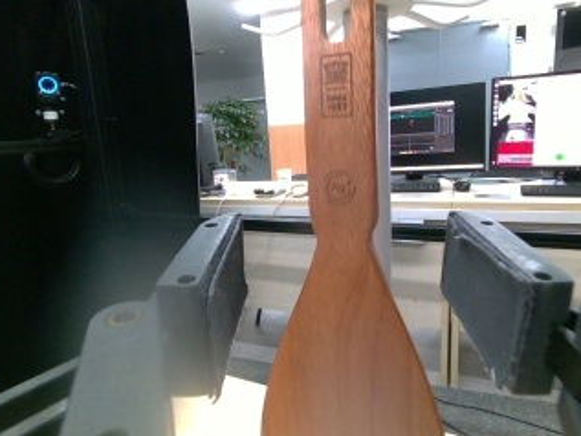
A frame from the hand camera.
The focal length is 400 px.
- Of the spatula and the spot at (x=96, y=48), which has the smaller depth?
= spatula
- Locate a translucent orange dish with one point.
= Not visible.
